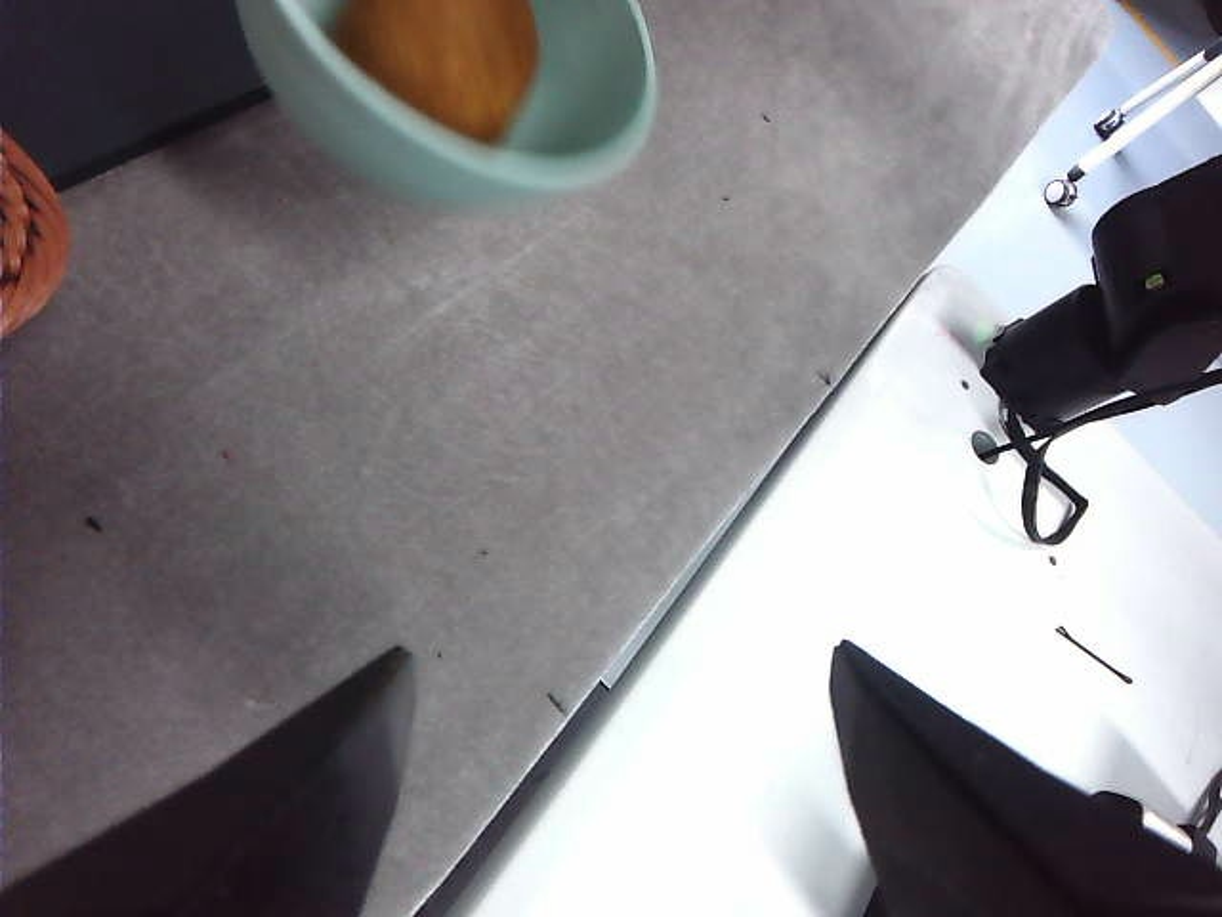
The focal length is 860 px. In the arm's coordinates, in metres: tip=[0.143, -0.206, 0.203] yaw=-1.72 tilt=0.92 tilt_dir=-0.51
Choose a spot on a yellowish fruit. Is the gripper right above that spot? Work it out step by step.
Yellowish fruit: at (442, 58)
Spot straight below the gripper: (381, 803)
Gap right in the image ≈ -0.027 m (measured in the arm's xy plane; from this camera angle, the point appears right of the landing spot)
Gap up in the image ≈ 0.207 m
Image right, in the arm's axes = (cos(yaw), sin(yaw)) = (cos(-1.72), sin(-1.72)) = (-0.149, -0.989)
Image up, in the arm's axes = (-sin(yaw), cos(yaw)) = (0.989, -0.149)
Move = gap right × image right + gap up × image up = -0.027 × (-0.149, -0.989) + 0.207 × (0.989, -0.149) = (0.209, -0.004) m
Target = tip + move = (0.143, -0.206) + (0.209, -0.004) = (0.352, -0.210) m
Distance to move = √(0.209² + (-0.004)²) = 0.209 m
Lined up (within 0.02 m)? 0.209 ≥ 0.02, so no
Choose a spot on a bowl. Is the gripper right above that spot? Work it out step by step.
Bowl: at (384, 144)
Spot straight below the gripper: (381, 803)
Gap right in the image ≈ -0.039 m
Gap up in the image ≈ 0.161 m
Image right, in the arm's axes = (cos(yaw), sin(yaw)) = (cos(-1.72), sin(-1.72)) = (-0.149, -0.989)
Image up, in the arm's axes = (-sin(yaw), cos(yaw)) = (0.989, -0.149)
Move = gap right × image right + gap up × image up = -0.039 × (-0.149, -0.989) + 0.161 × (0.989, -0.149) = (0.165, 0.015) m
Target = tip + move = (0.143, -0.206) + (0.165, 0.015) = (0.308, -0.191) m
Distance to move = √(0.165² + 0.015²) = 0.166 m
Lined up (within 0.02 m)? 0.166 ≥ 0.02, so no
